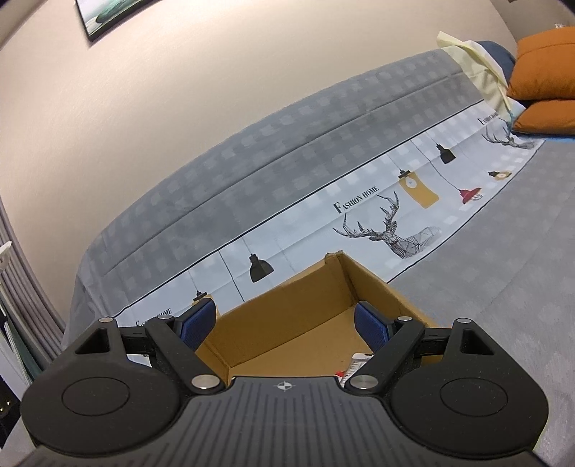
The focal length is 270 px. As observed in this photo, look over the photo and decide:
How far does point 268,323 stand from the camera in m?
0.44

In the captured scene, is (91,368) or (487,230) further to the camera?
(487,230)

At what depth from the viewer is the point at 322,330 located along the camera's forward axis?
1.430ft

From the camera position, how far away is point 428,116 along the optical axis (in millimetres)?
698

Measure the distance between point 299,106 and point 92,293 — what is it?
2.748ft

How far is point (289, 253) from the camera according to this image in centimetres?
65.0

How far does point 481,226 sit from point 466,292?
0.21 metres

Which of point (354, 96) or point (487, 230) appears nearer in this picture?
point (487, 230)

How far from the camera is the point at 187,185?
2.285ft

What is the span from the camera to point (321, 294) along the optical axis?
442 millimetres

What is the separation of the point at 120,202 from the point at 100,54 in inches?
25.87

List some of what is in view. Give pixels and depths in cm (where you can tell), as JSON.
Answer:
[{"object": "curtain", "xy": [22, 287]}, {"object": "brown cardboard box", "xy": [298, 302], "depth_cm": 44.1}]

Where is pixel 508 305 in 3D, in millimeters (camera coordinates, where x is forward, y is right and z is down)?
(268, 307, 89)

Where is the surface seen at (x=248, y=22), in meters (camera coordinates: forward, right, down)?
(0.751, -0.138, -0.816)

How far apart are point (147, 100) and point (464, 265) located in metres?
1.04

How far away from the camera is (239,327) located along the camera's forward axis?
0.44m

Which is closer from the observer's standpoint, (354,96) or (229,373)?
(229,373)

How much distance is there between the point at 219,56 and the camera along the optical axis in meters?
0.77
